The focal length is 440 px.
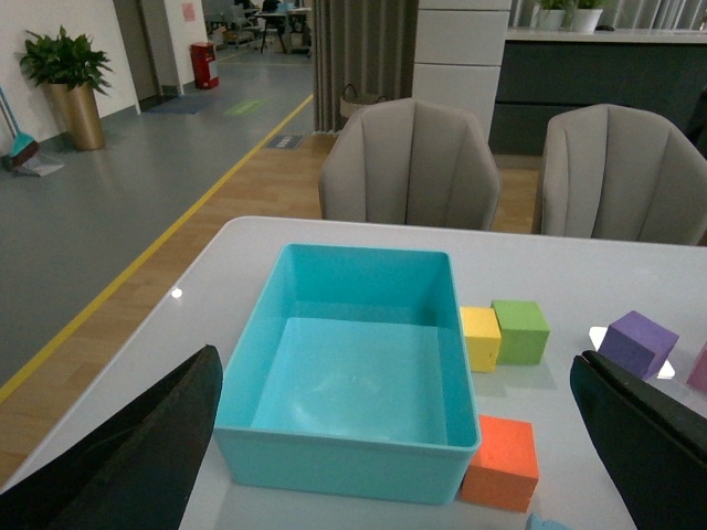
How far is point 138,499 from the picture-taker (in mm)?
70

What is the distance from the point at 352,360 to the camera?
1.927 feet

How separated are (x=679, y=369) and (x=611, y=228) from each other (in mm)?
557

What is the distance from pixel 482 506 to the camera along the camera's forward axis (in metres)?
0.421

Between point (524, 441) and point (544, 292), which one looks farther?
point (544, 292)

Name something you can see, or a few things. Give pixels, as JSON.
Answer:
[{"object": "turquoise bin", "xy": [343, 475]}]

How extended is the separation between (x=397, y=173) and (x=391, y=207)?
3.23 inches

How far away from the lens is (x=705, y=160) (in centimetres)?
94.3

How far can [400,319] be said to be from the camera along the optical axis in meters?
0.657

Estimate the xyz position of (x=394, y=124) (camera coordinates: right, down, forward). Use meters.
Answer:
(0.096, -0.336, 1.004)

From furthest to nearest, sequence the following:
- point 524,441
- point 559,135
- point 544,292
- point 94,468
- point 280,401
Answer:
point 559,135, point 544,292, point 280,401, point 524,441, point 94,468

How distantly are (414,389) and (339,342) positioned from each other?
0.129m

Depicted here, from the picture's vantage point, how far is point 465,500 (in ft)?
1.389

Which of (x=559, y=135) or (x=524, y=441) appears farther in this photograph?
(x=559, y=135)

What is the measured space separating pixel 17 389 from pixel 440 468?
66.02 inches

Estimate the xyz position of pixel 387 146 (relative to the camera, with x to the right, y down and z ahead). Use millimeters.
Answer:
(79, -289, 1018)

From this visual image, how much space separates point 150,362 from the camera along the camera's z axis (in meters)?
0.585

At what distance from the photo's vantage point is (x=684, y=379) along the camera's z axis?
0.553m
